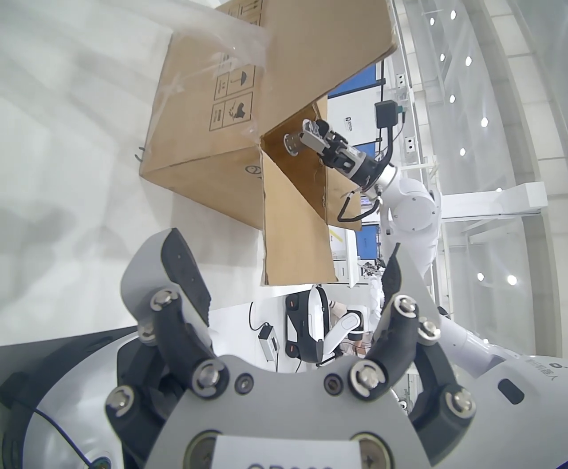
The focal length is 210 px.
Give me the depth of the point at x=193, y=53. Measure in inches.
About 10.2 in.
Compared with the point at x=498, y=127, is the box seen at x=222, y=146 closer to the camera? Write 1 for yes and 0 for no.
1
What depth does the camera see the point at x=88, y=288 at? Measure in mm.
About 193 mm.
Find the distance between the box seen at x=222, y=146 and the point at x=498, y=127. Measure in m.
About 6.133 m.
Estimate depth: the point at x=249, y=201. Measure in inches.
About 12.3 in.
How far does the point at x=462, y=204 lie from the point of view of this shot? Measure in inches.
About 180.5 in.
